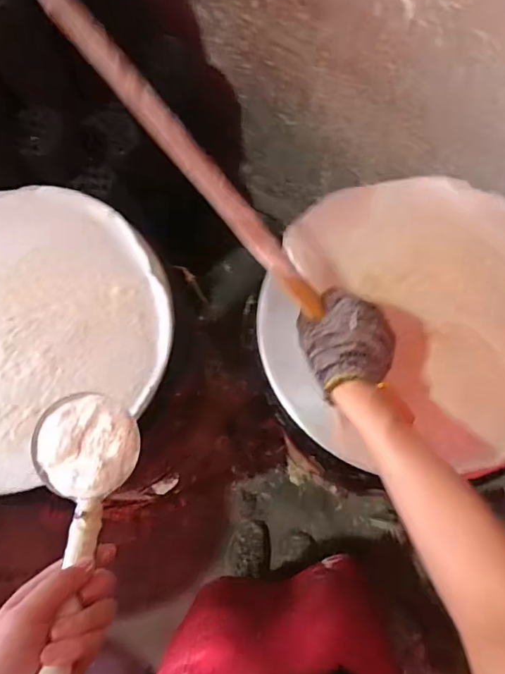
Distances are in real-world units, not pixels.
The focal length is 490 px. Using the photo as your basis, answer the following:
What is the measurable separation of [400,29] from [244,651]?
1007 millimetres

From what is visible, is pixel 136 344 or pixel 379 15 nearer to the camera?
pixel 136 344

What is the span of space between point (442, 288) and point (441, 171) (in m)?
0.624

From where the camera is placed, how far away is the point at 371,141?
116.4 centimetres

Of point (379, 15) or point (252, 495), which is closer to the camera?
point (379, 15)

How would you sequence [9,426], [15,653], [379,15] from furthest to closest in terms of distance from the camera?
[379,15] → [9,426] → [15,653]

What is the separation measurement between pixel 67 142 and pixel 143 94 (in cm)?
56.2

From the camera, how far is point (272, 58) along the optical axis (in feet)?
3.672

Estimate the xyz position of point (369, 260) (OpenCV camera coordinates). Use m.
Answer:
(0.147, -0.091, 0.615)

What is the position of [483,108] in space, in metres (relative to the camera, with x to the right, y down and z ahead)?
(0.427, -0.411, 0.930)

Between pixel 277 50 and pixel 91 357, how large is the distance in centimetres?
84.1

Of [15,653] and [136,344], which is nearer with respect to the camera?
[15,653]

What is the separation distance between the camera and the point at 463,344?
565 mm

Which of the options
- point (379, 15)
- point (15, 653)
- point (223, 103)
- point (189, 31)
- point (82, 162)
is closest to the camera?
point (15, 653)

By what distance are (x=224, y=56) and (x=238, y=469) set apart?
101.3 centimetres

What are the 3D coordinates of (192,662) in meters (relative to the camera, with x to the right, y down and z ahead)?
(-0.067, 0.368, 0.511)

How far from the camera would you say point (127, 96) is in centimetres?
48.4

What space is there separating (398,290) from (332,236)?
109mm

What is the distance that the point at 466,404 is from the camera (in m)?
0.538

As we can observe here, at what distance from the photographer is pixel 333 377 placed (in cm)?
44.5

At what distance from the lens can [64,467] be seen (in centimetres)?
42.8

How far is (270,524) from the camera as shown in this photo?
1268 millimetres

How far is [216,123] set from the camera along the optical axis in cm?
132.6
